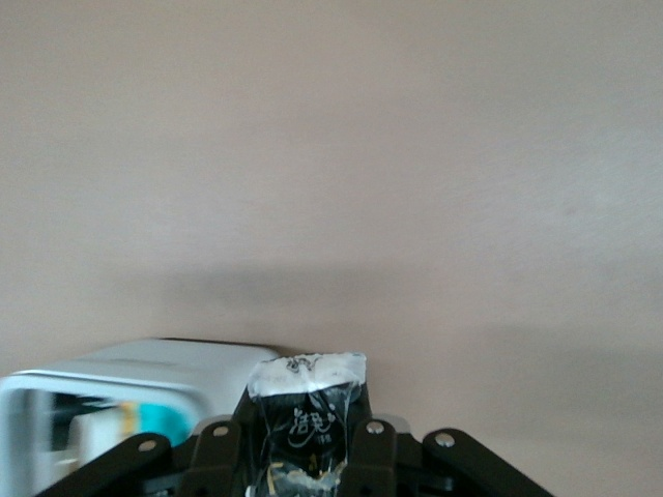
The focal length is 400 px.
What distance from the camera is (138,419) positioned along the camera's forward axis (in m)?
0.23

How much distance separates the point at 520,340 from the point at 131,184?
34.6 cm

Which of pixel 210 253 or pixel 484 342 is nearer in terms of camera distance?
pixel 484 342

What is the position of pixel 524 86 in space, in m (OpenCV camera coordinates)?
(0.134, -0.115, 0.280)

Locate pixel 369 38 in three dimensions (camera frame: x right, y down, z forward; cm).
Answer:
(2.7, -16.3, 30.6)

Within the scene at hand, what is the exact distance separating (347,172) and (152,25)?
0.23m

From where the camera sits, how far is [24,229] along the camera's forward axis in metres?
0.39

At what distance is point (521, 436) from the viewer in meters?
0.28

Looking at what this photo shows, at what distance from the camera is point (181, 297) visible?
13.64 inches

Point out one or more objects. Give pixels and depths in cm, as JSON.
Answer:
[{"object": "black shiny wrapper", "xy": [305, 410], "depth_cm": 13.2}]

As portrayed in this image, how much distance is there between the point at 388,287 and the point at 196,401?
154 millimetres

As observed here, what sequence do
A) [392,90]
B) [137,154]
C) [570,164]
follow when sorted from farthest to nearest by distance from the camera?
[137,154] → [392,90] → [570,164]

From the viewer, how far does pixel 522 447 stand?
280mm

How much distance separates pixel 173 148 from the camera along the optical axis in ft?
1.14

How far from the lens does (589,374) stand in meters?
0.27

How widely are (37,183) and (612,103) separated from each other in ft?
1.61

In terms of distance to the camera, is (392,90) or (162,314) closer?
(392,90)

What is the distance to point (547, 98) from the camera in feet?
0.91
